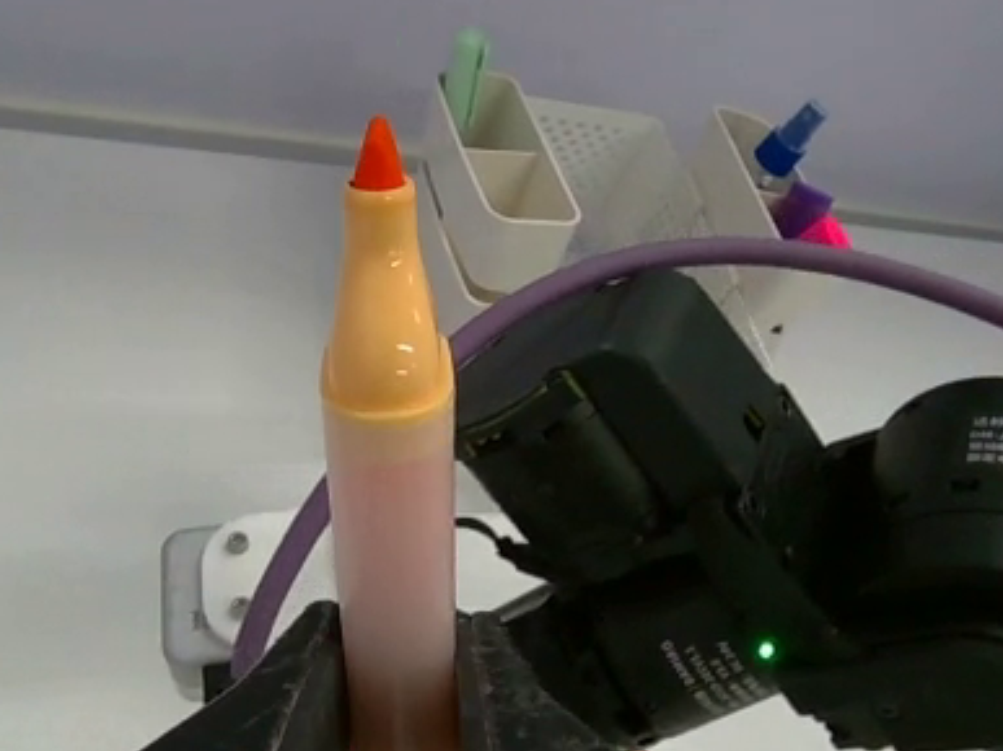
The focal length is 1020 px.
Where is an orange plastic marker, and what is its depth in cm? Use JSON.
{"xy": [390, 374], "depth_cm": 10.3}
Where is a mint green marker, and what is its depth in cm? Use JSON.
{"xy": [470, 50], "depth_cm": 48.3}
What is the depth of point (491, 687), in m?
0.108
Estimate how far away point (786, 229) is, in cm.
53.2
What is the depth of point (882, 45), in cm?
70.7
